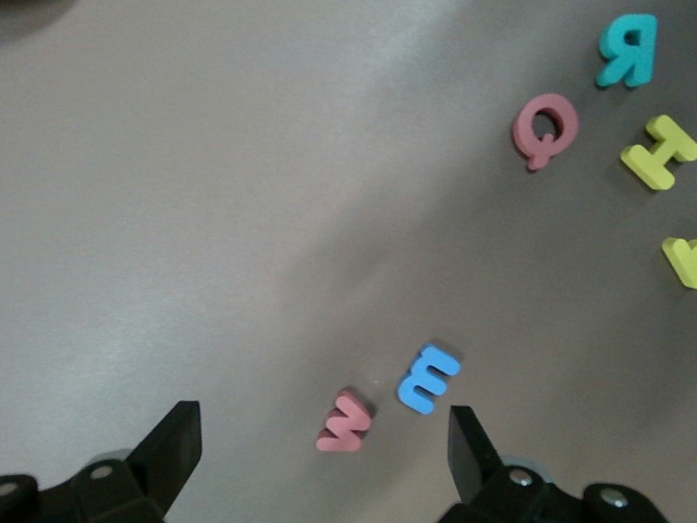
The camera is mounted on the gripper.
How far is pixel 84,281 from where the picture was taken in cm?
23.2
how far away is pixel 317,349 from the camera in this shot
Use cm.
24.3
Estimate the distance between the camera and pixel 325,440. Use cm.
24.3
Pixel 183,501 closer than 45 cm to the lens? True or false?
True.
Range to pixel 677,396 in cm?
25.5
Pixel 243,483 — depth in cm?
25.2
